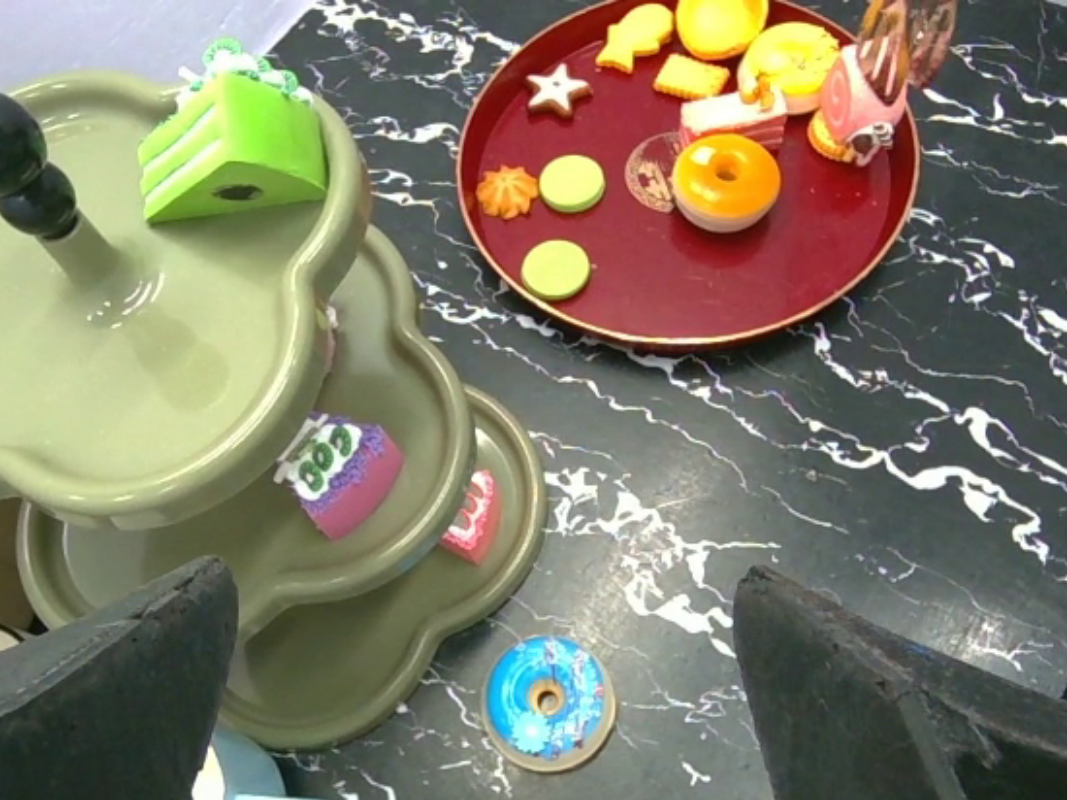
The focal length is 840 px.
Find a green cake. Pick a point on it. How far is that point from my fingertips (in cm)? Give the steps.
Where the fingertips would meet: at (481, 574), depth ≈ 14.9 cm
Green cake: at (233, 156), depth ≈ 26.1 cm
Ahead = object depth − fingertip depth = 26.1 − 14.9 = 11.2 cm
Right of the fingertips ≈ -7.9 cm
Down from the fingertips ≈ -11.7 cm
Straight-line distance = √(ahead² + right² + down²) = √(11.2² + (-7.9)² + (-11.7)²) = 18.0 cm
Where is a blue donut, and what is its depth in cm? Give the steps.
Position in the image: (548, 661)
Opposite edges: (485, 699), (608, 699)
Apparent size = 608 − 485 = 123 px
Actual size ≈ 6.3 cm
Distance = focal length × actual size ÷ apparent size = 840 × 6.3 ÷ 123 = 43.0 cm
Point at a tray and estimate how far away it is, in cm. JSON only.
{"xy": [689, 290], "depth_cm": 54.3}
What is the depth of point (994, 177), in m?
0.55
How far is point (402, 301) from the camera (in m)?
0.41
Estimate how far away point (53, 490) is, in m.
0.26
